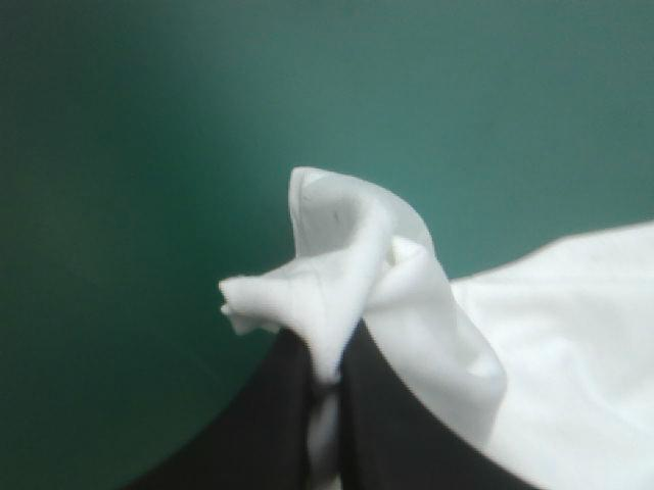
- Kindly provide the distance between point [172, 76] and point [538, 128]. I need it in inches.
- It's about 8.4 inches.
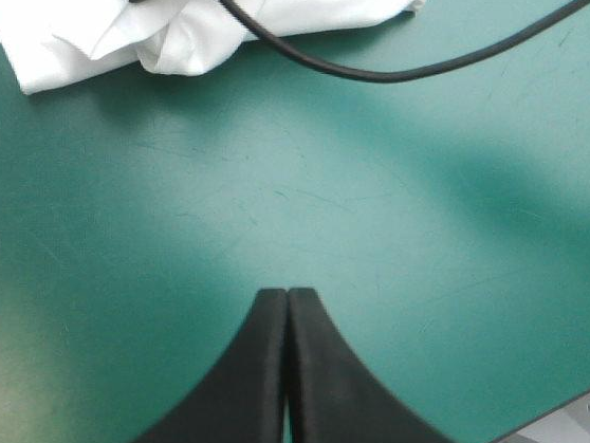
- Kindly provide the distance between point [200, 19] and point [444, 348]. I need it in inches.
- It's about 10.1 inches.
